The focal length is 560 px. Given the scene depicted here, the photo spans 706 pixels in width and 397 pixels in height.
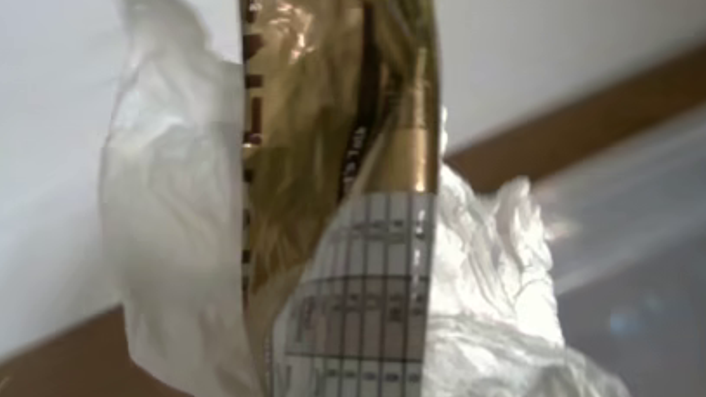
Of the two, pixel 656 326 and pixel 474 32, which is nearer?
pixel 656 326

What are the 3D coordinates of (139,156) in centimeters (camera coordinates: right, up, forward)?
(-4.1, 0.8, 11.0)

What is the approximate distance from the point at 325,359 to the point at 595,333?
32.3cm

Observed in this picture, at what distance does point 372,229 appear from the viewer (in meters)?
0.064

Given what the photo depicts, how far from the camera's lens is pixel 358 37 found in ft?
0.248

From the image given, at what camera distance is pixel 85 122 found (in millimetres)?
358

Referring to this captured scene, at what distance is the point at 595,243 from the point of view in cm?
38.0

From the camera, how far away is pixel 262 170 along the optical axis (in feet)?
0.275

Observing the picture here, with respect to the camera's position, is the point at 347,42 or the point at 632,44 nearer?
the point at 347,42

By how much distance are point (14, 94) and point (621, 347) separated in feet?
1.281

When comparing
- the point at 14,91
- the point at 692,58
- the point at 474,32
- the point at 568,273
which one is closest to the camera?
the point at 14,91

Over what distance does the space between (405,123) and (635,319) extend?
336 mm

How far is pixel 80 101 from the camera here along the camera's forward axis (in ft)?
1.135

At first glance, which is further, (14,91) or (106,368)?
(106,368)

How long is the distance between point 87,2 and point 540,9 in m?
0.290

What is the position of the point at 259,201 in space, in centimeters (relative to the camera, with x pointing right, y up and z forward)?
(-1.4, -0.1, 8.5)

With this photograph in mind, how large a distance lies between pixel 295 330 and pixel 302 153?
0.025m

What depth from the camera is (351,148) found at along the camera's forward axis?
7.5cm

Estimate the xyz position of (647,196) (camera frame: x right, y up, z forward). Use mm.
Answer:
(208, 1, 395)

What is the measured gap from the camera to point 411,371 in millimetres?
61

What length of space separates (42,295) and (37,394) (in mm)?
78

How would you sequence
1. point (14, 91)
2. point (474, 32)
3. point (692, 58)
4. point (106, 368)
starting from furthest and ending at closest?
point (692, 58) > point (106, 368) > point (474, 32) > point (14, 91)

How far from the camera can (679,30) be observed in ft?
1.495
